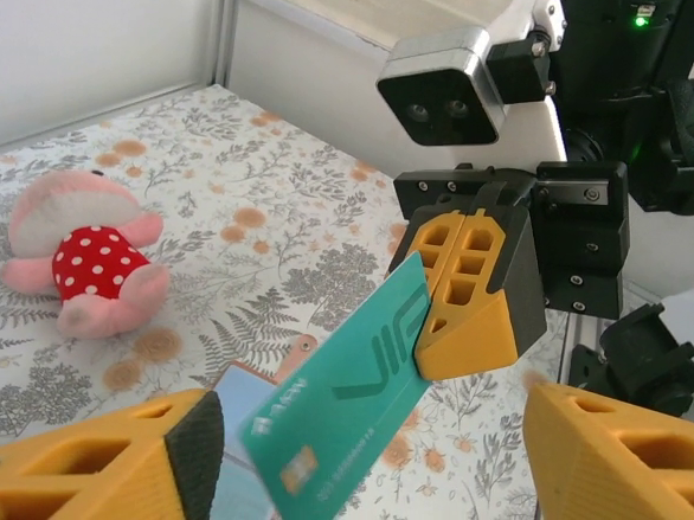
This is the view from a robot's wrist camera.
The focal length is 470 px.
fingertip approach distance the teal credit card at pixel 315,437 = 2.1 centimeters
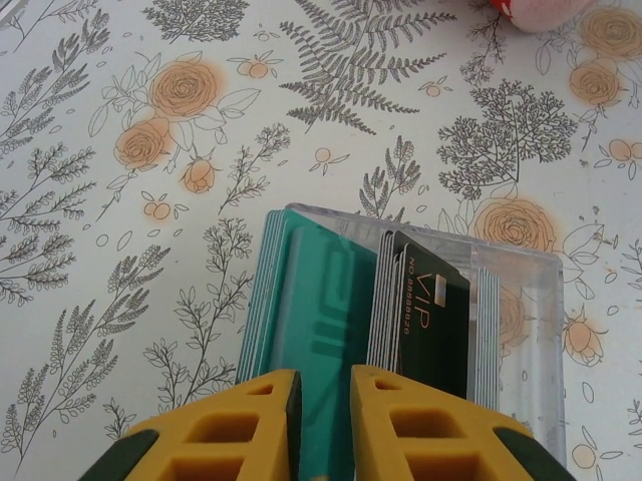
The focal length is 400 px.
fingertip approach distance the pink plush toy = 15.4 centimeters
